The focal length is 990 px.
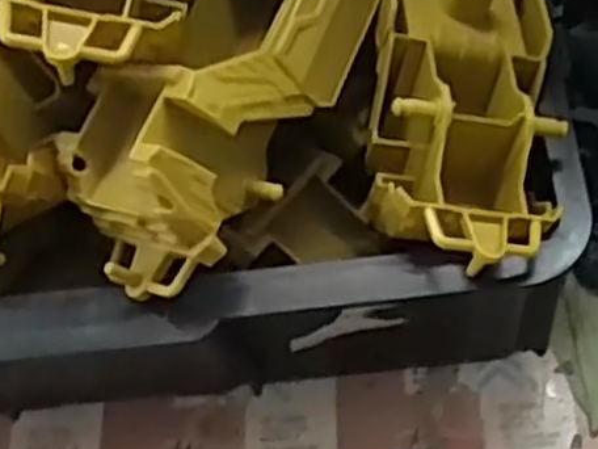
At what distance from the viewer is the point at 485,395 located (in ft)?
1.283

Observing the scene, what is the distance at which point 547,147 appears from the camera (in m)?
0.325

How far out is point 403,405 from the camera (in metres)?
0.393

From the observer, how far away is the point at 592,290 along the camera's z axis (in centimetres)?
40.5

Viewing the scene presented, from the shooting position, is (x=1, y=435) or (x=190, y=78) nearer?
(x=190, y=78)

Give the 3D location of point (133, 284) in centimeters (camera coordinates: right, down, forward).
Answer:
(-5.1, 1.9, 30.9)

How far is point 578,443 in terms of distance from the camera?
1.230ft

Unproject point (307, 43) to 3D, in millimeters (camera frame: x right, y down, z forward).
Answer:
(3, -55, 312)

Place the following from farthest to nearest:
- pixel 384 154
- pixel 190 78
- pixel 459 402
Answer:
pixel 459 402 > pixel 384 154 > pixel 190 78

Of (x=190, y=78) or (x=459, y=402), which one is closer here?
(x=190, y=78)

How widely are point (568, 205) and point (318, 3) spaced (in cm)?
10.1

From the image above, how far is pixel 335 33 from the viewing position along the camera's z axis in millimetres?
318

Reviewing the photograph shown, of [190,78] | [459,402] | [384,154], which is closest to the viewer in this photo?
[190,78]

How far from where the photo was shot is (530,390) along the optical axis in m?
0.389

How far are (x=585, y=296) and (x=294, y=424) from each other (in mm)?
132

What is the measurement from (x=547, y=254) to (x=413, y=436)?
0.113m

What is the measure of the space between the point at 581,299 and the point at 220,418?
157 millimetres

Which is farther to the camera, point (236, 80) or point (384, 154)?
point (384, 154)

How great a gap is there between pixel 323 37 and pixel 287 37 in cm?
1.3

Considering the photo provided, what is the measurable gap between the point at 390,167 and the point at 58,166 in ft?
0.345

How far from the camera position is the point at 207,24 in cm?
34.6

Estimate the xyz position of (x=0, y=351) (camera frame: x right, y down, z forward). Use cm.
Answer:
(-9.2, 4.0, 31.6)

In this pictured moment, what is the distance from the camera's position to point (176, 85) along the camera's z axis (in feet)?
0.941
